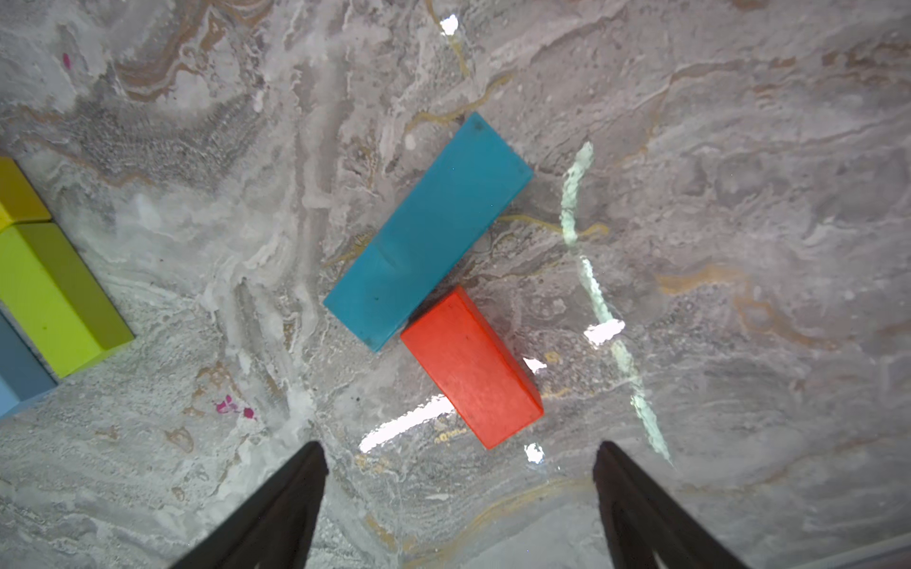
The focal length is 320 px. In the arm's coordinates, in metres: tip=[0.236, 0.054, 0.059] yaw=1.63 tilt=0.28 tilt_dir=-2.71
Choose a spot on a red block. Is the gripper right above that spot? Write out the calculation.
Red block: pixel (469, 366)
Where the gripper would land: (467, 393)
Gap right in the picture ≈ 0.001 m
Gap up in the picture ≈ 0.011 m
Picture right, in the arm's axes = (cos(yaw), sin(yaw)) = (cos(1.63), sin(1.63)) = (-0.059, 0.998)
Picture up, in the arm's axes = (-sin(yaw), cos(yaw)) = (-0.998, -0.059)
Move = gap right * picture right + gap up * picture up = 0.001 * (-0.059, 0.998) + 0.011 * (-0.998, -0.059) = (-0.011, 0.000) m
Target = tip + move = (0.236, 0.054) + (-0.011, 0.000) = (0.225, 0.054) m
Distance to move = sqrt((-0.011)^2 + 0.000^2) = 0.011 m
Lined up (within 0.02 m)? 0.011 < 0.02, so yes
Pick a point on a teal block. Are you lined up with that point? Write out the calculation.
Teal block: pixel (429, 231)
Where the gripper would land: (467, 393)
Gap right in the picture ≈ -0.014 m
Gap up in the picture ≈ 0.061 m
Picture right, in the arm's axes = (cos(yaw), sin(yaw)) = (cos(1.63), sin(1.63)) = (-0.059, 0.998)
Picture up, in the arm's axes = (-sin(yaw), cos(yaw)) = (-0.998, -0.059)
Move = gap right * picture right + gap up * picture up = -0.014 * (-0.059, 0.998) + 0.061 * (-0.998, -0.059) = (-0.060, -0.018) m
Target = tip + move = (0.236, 0.054) + (-0.060, -0.018) = (0.176, 0.036) m
Distance to move = sqrt((-0.060)^2 + (-0.018)^2) = 0.063 m
Lined up (within 0.02 m)? 0.063 >= 0.02, so no
